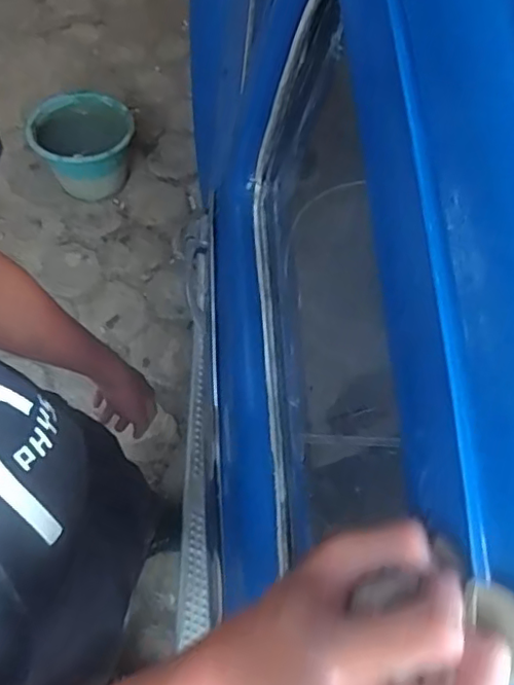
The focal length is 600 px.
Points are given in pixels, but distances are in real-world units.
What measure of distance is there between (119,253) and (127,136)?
0.338 m

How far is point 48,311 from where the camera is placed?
0.554 m

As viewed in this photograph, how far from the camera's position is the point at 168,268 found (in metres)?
1.775

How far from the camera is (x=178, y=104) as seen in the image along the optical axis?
206.8 centimetres

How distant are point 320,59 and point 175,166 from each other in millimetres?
1481

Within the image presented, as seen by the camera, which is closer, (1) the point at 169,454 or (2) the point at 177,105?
(1) the point at 169,454

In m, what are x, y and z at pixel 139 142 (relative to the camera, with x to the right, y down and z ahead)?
(-0.398, -0.676, 2.032)

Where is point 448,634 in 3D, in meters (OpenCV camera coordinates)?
(0.068, 0.104, 0.212)

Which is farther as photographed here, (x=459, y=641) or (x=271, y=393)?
(x=271, y=393)

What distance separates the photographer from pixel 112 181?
1.895 metres

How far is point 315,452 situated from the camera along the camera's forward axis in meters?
1.038

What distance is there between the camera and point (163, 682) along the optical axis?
0.289 meters

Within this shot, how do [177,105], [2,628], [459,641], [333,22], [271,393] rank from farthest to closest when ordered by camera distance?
[177,105]
[271,393]
[333,22]
[2,628]
[459,641]

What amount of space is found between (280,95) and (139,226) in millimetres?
1257

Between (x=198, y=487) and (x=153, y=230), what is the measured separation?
2.901 feet

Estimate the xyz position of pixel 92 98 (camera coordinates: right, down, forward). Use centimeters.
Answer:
(-49.2, -72.8, 179.3)

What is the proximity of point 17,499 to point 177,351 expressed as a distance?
50.07 inches

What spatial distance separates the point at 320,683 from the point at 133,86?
7.289ft

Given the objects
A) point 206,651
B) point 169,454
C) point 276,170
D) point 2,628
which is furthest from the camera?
point 169,454

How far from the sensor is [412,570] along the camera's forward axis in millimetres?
257

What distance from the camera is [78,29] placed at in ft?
7.407

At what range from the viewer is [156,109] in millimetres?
2085

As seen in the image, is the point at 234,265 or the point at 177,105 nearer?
the point at 234,265
